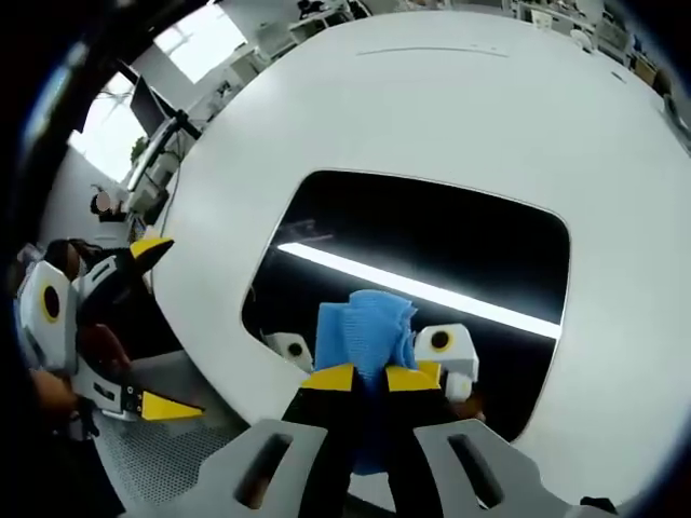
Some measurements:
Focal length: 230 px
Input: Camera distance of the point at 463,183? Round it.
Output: 16 cm
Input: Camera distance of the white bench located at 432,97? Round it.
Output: 20 cm
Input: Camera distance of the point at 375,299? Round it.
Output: 12 cm
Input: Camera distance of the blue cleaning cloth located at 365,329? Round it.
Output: 11 cm
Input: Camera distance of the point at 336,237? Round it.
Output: 17 cm
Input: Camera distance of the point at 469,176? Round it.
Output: 16 cm
